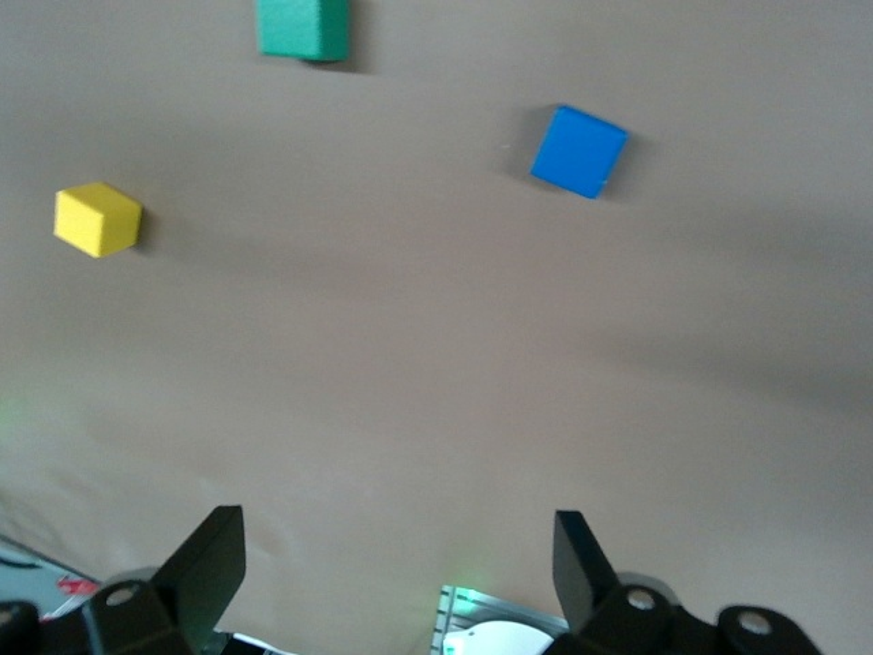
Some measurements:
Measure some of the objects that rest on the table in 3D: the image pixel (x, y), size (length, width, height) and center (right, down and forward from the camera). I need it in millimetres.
1. yellow cube: [96, 219]; [60, 52, 50]; [-329, -110, 519] mm

